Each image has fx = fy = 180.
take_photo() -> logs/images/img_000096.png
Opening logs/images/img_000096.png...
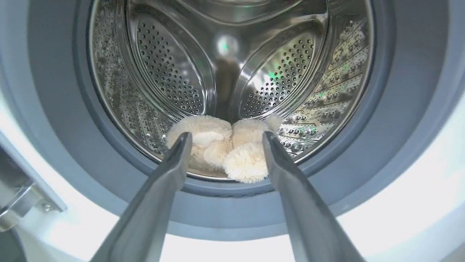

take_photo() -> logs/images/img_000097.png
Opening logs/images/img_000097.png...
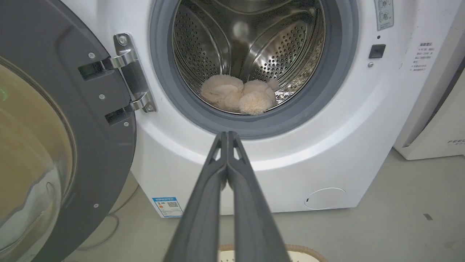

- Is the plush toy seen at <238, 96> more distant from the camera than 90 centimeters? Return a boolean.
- False
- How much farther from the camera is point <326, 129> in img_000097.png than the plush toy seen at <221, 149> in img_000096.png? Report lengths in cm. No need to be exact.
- 7 centimeters
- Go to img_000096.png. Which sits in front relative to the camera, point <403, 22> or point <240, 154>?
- Point <403, 22>
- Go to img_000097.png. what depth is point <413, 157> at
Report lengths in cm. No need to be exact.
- 65 centimeters
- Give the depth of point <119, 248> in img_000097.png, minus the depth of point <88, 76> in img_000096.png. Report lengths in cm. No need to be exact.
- 35 centimeters
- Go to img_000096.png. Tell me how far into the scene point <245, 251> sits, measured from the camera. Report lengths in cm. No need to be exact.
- 24 centimeters
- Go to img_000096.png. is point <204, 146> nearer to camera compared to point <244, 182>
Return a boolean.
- False
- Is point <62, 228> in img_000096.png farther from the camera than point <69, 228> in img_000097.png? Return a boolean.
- False
